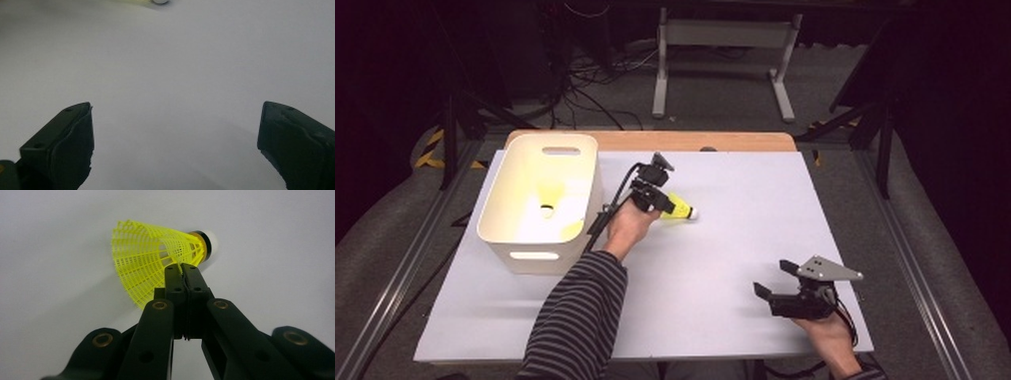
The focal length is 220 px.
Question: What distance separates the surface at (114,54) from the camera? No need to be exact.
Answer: 21 cm

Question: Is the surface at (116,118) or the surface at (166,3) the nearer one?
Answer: the surface at (116,118)

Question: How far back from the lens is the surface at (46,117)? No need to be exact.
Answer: 16 cm

